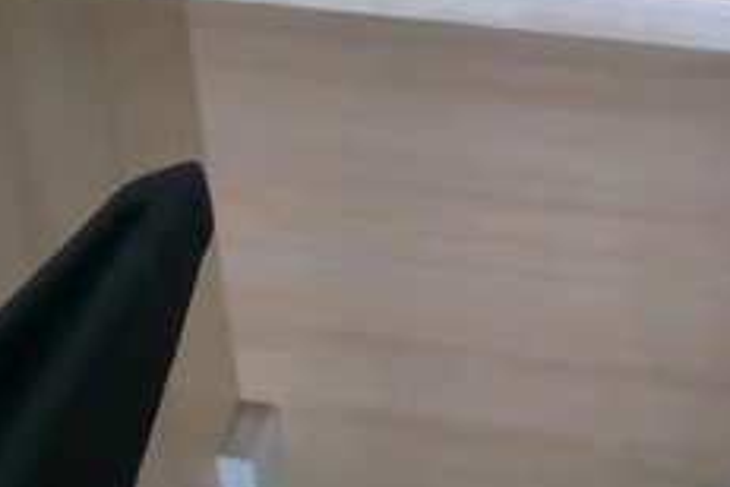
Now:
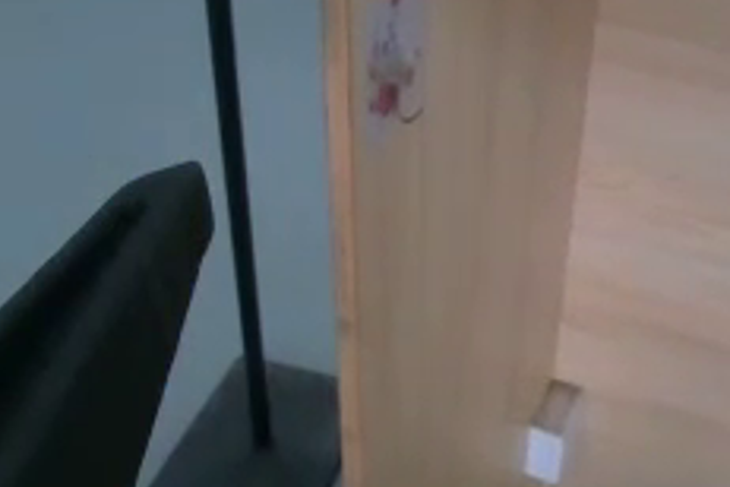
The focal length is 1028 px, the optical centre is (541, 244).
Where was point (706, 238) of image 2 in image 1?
[352, 234]
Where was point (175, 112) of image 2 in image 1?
out of view
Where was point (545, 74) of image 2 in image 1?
[105, 92]
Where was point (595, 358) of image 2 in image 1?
[278, 373]
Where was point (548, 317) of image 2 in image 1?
[205, 340]
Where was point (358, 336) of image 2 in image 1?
out of view
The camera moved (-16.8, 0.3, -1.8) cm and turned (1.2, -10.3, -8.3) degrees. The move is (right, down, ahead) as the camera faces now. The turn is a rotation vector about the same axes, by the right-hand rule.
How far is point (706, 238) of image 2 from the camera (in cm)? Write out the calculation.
Same point in image 1: (352, 234)
Lens distortion: small
With the camera's turn undone = (352, 234) rotated by (-1.2, 10.3, 8.3) degrees = (540, 242)
Disparity in x = 540 - 706 = -166 px
Pixels from centre = 540 - 541 = -1 px
Depth = (focal length * move right - pixels from centre * move ahead) / disparity = (1028 * (-16.8) - (-1) * (-1.8)) / (-166) = (-17270.4 - 1.8) / (-166) = -17272.2 / (-166) = 104.0 cm
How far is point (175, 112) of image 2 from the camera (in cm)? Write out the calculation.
Same point in image 1: out of view, so can't triangulate
Depth by eye ~ 191.9 cm
